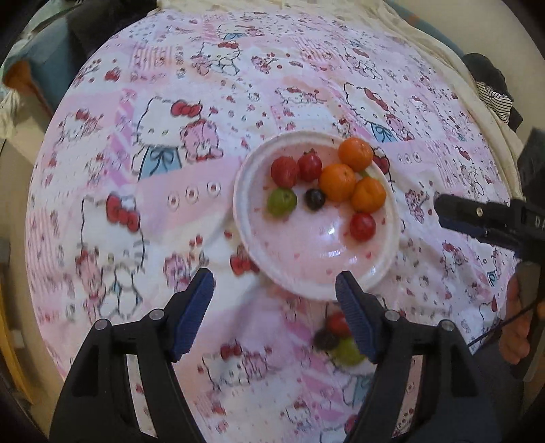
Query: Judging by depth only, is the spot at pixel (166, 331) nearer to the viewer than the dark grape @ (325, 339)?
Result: yep
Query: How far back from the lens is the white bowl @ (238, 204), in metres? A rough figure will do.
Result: about 0.20 m
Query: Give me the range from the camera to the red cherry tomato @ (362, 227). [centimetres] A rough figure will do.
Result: about 22 cm
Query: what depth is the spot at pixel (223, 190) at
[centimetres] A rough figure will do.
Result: about 21 cm
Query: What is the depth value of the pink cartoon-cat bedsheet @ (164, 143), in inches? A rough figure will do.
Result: about 8 in
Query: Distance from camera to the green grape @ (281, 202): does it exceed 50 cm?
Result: nope
